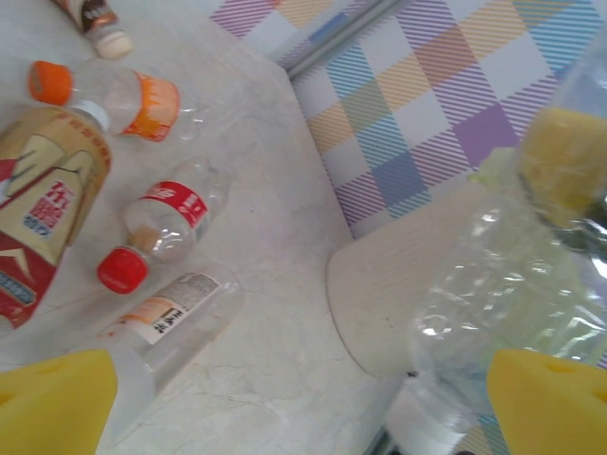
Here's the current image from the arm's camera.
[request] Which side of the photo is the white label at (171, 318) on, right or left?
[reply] left
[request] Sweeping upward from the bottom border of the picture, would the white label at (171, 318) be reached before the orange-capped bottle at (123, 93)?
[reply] yes
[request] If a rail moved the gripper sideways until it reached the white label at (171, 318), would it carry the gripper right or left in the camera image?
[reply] left
